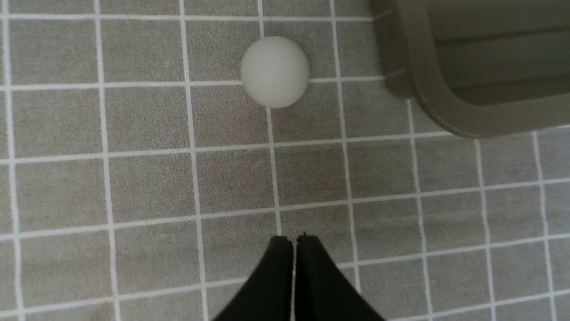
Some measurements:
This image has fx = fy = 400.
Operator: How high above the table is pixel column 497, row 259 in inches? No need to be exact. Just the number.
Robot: 0
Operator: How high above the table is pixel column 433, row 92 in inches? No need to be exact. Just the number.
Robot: 3
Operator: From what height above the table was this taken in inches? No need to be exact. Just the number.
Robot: 10
